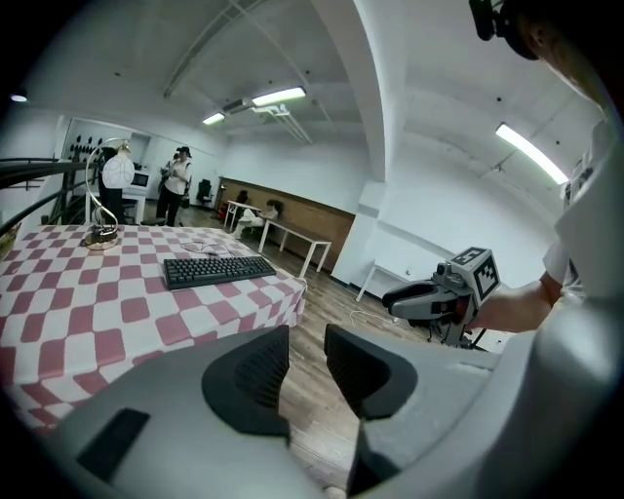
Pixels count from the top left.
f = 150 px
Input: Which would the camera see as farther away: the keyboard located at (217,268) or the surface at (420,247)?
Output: the surface at (420,247)
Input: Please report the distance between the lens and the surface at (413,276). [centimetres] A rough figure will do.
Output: 252 centimetres
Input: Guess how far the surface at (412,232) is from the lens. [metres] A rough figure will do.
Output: 2.45 metres
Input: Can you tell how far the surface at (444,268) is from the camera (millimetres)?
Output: 196 millimetres
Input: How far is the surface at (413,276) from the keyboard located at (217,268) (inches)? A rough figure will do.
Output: 123 inches
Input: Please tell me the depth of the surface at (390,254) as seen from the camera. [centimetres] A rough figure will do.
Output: 269 centimetres
